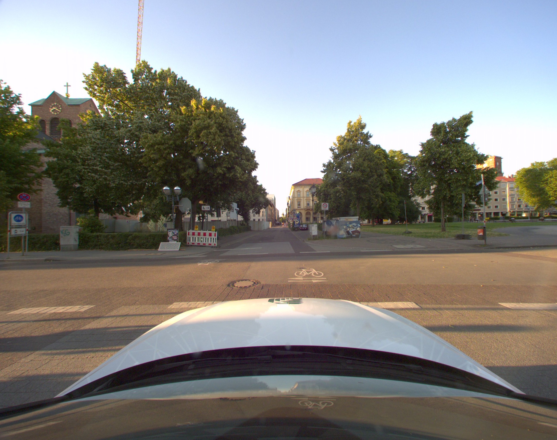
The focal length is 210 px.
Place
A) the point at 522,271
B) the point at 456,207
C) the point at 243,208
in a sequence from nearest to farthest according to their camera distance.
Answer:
1. the point at 522,271
2. the point at 456,207
3. the point at 243,208

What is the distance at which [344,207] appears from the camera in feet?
182

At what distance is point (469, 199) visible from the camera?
1683cm

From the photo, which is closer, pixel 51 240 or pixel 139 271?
pixel 139 271

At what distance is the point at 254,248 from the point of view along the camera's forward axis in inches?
491

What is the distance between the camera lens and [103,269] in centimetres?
718

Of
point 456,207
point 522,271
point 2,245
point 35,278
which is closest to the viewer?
point 522,271

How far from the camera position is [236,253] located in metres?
10.4

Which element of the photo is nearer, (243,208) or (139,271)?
(139,271)

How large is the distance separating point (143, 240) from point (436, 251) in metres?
15.7

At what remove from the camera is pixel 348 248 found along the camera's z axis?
11.1 metres

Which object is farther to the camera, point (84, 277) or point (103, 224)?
point (103, 224)

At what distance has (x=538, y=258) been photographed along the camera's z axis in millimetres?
7330

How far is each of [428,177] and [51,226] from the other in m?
64.2

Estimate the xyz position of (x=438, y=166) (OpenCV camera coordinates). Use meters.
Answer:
(13.08, -4.31, 17.49)

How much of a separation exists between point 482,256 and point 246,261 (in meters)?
8.91

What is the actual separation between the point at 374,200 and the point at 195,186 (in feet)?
71.7

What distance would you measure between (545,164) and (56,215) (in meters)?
146

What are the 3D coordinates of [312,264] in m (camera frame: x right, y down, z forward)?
(1.00, 1.51, 7.00)

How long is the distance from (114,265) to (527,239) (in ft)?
72.3

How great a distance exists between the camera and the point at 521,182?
74.2m

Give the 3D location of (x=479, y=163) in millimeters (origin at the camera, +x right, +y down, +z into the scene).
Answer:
(14407, -3996, 15266)

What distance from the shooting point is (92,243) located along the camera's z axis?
41.3 ft
